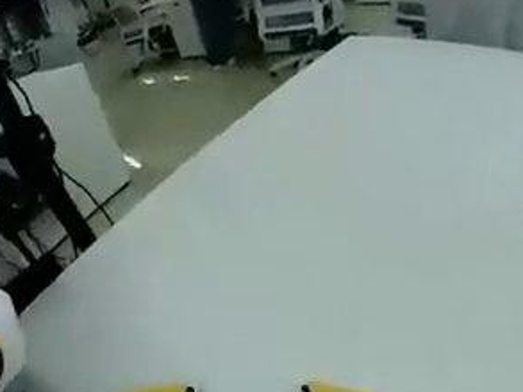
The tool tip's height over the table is 13.2 cm.
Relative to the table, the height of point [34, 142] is 12.5 cm.
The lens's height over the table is 25.4 cm.
